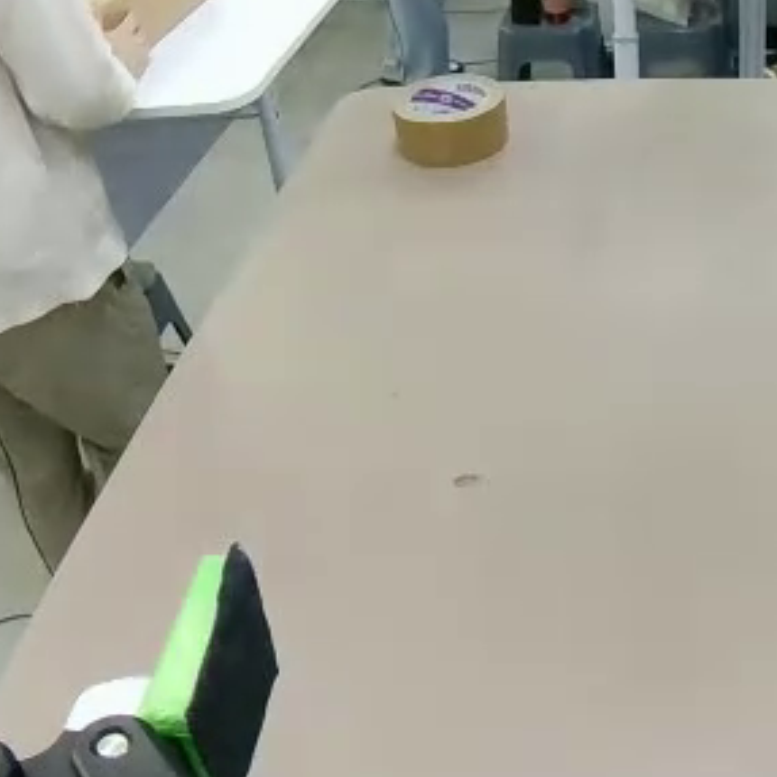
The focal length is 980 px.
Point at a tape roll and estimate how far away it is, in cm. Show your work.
Position in the image: (450, 117)
Edge pixels: (396, 121), (507, 121)
Size in pixels = 507 - 396 = 111 px
Physical size ~ 10.8 cm
Depth = focal length * physical size / size in pixels = 980 * 10.8 / 111 = 95.4 cm
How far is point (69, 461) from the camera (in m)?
1.320
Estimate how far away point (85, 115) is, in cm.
95.9
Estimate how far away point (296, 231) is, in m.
0.871
